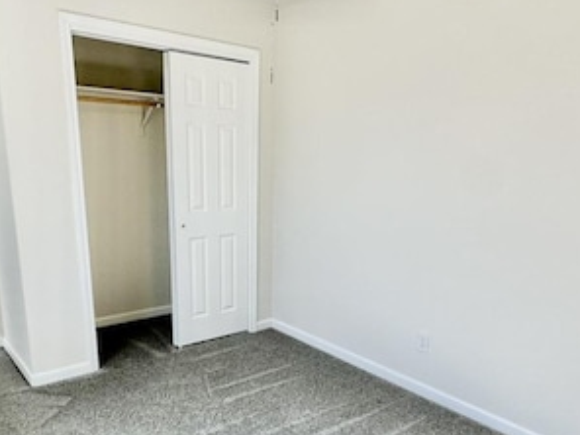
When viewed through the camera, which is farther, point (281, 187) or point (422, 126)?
point (281, 187)

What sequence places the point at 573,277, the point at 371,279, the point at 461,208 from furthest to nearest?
the point at 371,279 → the point at 461,208 → the point at 573,277

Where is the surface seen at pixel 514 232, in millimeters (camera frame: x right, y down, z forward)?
(1145, 91, 2552)

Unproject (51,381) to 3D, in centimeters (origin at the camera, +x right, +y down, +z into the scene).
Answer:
(-148, 104, 312)

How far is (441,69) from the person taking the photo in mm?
2865

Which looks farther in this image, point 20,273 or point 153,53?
point 153,53

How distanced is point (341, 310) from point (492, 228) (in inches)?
50.9

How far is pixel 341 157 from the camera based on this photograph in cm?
348

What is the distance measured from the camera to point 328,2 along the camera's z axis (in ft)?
11.6

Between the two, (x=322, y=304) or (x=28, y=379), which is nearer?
(x=28, y=379)

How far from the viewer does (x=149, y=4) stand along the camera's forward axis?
11.0 feet

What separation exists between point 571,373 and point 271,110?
2715 mm

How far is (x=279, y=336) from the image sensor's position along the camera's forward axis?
401cm

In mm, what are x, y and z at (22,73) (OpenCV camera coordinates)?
(-1432, -742, 2950)

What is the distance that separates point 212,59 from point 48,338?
2129mm

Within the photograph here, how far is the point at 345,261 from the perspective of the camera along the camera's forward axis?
350 centimetres

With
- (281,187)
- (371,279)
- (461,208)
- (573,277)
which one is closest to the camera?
(573,277)

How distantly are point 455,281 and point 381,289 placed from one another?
0.57 metres

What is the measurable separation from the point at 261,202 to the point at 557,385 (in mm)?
2449

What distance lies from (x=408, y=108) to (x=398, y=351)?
148 cm

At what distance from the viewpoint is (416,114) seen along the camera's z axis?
2996 millimetres

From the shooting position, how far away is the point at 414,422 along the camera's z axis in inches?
106

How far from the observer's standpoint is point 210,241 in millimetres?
3837
